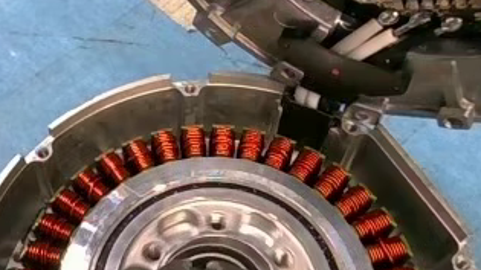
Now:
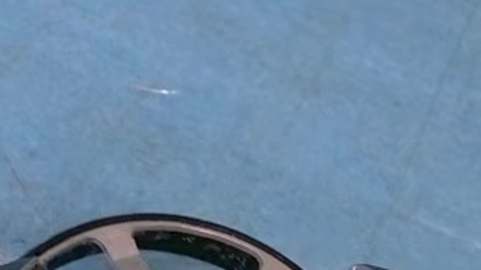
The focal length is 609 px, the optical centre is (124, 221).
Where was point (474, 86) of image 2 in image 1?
out of view
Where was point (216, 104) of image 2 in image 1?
out of view
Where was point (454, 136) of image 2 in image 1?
out of view
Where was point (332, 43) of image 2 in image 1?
out of view
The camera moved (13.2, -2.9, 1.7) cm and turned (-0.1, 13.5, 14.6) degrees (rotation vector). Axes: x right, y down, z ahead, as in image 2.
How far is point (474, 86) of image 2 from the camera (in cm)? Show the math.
In image 1: out of view, so can't triangulate
Depth by eye ≈ 18.5 cm
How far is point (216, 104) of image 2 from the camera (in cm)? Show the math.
In image 1: out of view, so can't triangulate
Depth by eye ≈ 17.7 cm
